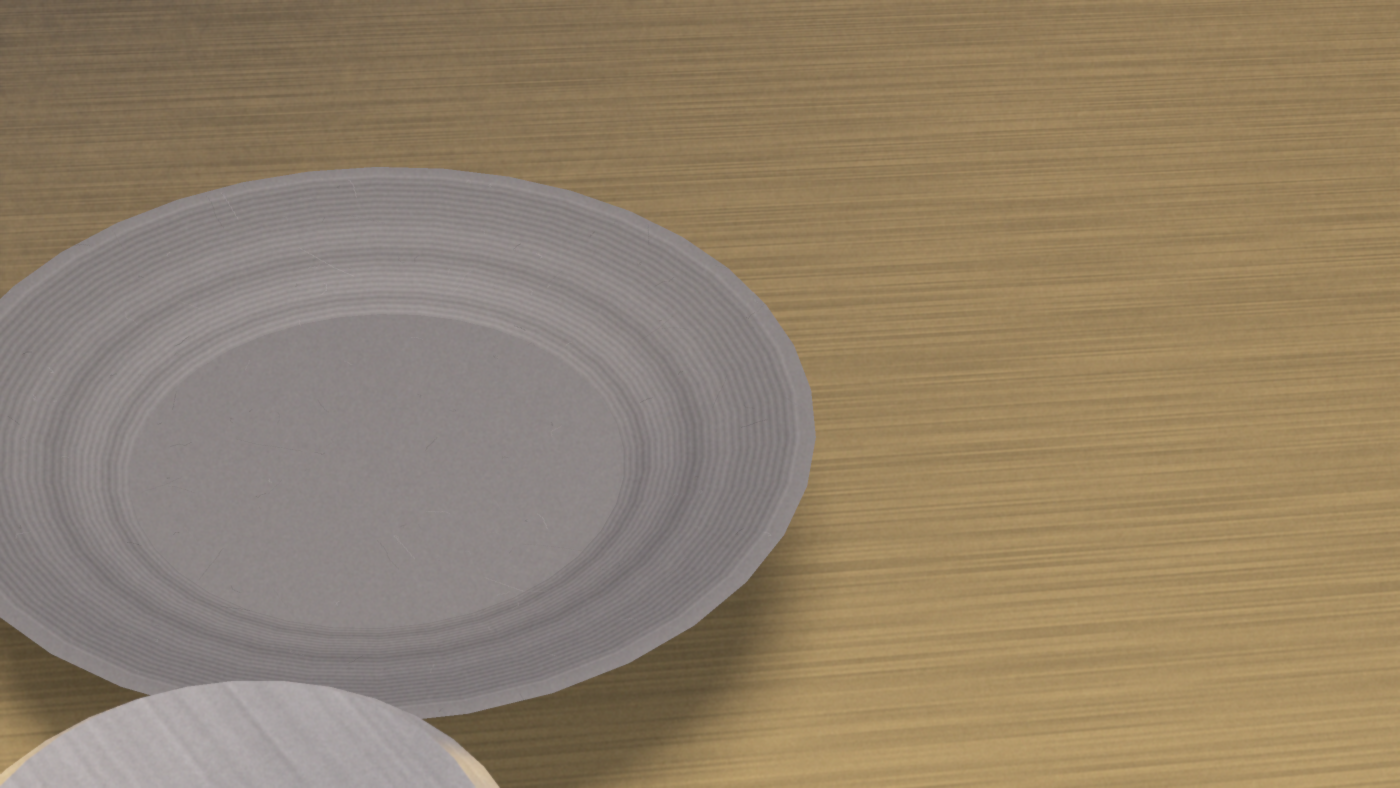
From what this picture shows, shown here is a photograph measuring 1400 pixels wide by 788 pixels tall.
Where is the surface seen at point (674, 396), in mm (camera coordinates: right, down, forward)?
(-5, 1, 498)

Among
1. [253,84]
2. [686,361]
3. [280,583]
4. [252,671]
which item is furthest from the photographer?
[253,84]

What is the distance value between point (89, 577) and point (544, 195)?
5.97 inches

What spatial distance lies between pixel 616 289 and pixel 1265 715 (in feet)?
0.566

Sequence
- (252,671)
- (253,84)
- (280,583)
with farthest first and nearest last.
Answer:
1. (253,84)
2. (280,583)
3. (252,671)

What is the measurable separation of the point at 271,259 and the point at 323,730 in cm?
27.9

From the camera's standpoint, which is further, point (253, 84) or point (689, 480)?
point (253, 84)

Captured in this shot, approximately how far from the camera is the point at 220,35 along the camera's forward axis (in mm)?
630

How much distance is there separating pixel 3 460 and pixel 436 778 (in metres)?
0.235

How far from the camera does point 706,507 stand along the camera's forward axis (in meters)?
0.466

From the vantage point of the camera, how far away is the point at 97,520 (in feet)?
1.515

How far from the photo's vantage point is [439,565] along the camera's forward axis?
0.461 meters

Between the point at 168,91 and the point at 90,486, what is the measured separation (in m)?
0.168

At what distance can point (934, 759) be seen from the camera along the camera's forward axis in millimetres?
431

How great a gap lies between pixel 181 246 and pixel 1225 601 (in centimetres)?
24.3

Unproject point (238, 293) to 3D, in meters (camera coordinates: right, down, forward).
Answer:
(-0.104, -0.023, 0.522)

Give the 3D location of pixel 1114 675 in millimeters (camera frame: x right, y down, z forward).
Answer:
(81, 55, 451)

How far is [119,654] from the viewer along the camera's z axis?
16.52 inches

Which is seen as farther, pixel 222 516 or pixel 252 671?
pixel 222 516

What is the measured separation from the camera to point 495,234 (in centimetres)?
53.7

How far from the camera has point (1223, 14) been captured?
66.6 cm

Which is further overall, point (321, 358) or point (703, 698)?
point (321, 358)

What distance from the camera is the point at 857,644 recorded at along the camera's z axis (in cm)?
45.5
